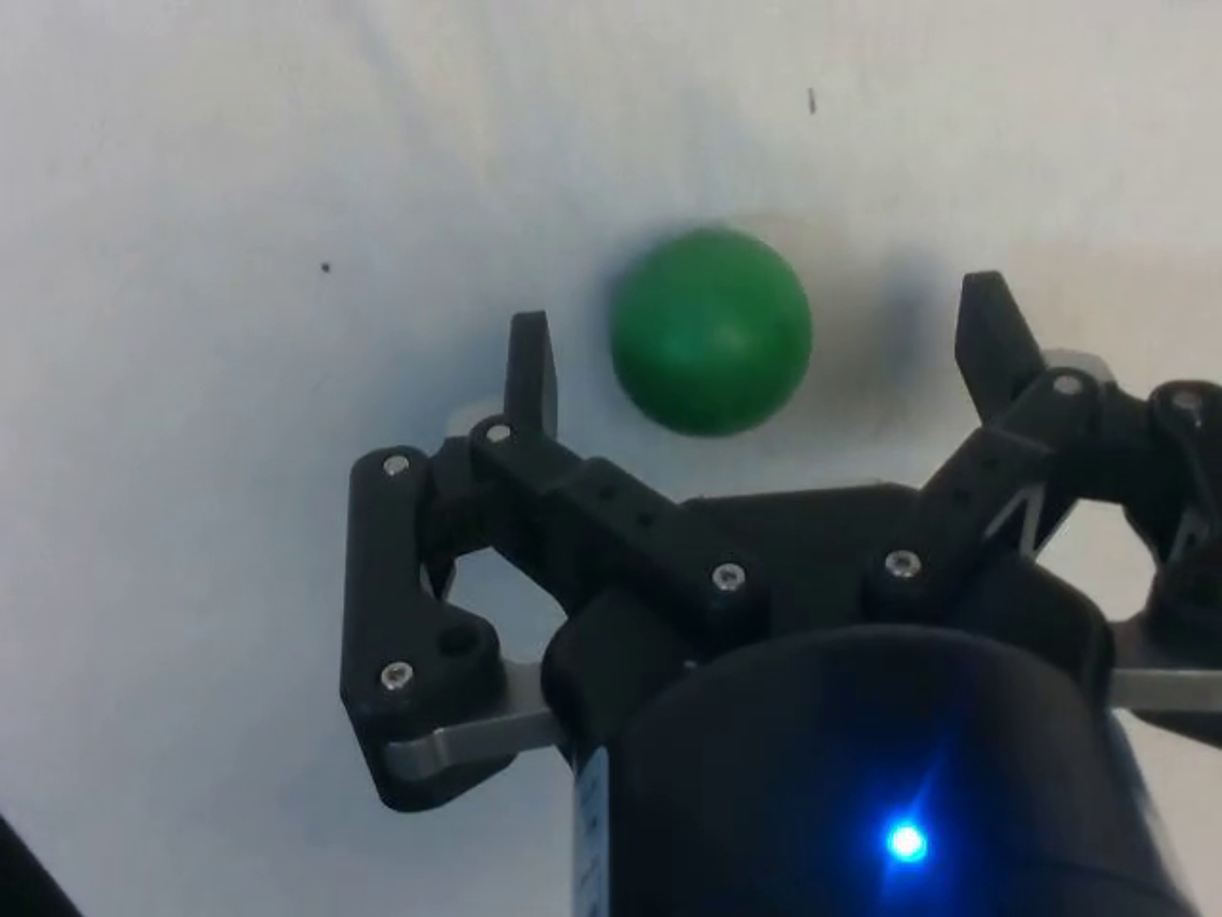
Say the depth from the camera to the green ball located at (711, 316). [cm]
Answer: 22.9
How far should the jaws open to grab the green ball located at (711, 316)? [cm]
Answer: 4.2
